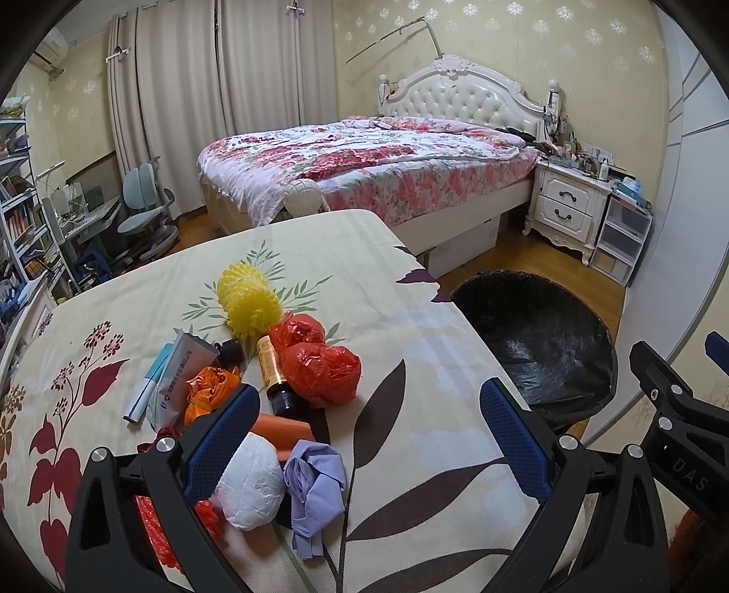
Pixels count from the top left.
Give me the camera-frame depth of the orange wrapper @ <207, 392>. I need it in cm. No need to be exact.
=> Roughly 16 cm.
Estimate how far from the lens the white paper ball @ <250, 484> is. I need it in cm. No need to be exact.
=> Roughly 12 cm from the viewpoint.
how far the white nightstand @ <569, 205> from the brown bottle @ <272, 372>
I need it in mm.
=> Somewhere around 1921 mm.
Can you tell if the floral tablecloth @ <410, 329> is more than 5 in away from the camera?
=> Yes.
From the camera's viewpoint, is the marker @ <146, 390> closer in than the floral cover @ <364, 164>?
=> Yes.
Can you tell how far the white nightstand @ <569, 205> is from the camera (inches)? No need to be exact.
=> Maybe 53 in.
